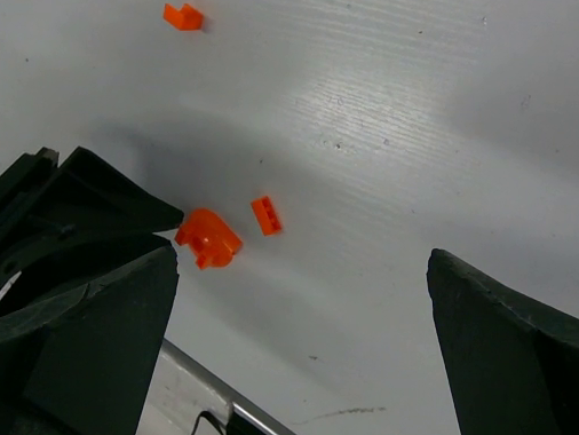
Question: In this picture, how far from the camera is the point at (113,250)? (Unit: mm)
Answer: 313mm

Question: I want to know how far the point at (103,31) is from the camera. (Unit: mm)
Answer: 327mm

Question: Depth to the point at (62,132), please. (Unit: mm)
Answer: 415mm

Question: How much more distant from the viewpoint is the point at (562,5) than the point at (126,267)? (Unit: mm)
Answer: 34mm

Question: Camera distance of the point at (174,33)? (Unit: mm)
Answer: 286mm

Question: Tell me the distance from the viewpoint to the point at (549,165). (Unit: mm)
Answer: 182mm

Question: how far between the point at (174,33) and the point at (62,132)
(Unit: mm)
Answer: 189mm

